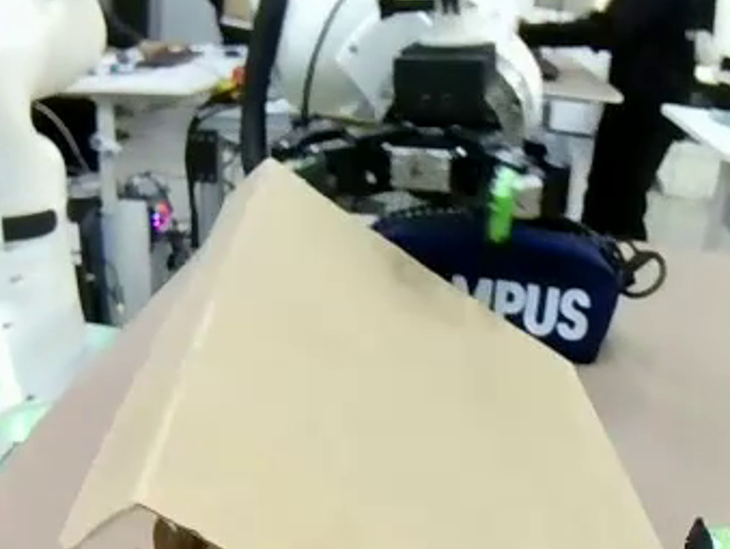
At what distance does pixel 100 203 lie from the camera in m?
2.201

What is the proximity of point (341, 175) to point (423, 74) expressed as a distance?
73 millimetres

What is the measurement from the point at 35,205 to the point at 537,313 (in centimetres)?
44.5

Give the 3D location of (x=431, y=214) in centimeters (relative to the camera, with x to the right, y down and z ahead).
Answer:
(4.8, -4.4, 56.9)

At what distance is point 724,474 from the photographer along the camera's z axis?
438 mm

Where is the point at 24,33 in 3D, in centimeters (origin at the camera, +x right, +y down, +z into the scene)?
(-28.5, -20.0, 58.8)

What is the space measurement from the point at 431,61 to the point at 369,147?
5.9cm

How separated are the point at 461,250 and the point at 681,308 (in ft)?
0.810

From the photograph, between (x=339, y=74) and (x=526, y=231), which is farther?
(x=526, y=231)

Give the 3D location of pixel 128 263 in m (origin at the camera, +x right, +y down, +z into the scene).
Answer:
(-0.693, -0.036, 2.215)

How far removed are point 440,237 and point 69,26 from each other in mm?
414

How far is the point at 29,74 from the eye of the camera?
0.607m

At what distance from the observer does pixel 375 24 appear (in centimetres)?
44.4

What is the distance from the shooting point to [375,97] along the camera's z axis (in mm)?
461

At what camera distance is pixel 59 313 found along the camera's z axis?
2.385 feet

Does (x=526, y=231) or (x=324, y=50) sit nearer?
(x=324, y=50)

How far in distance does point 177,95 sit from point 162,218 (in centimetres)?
46.0

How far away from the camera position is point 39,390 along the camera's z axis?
0.723 metres

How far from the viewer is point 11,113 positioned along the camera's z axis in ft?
1.966

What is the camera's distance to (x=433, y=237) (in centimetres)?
56.5
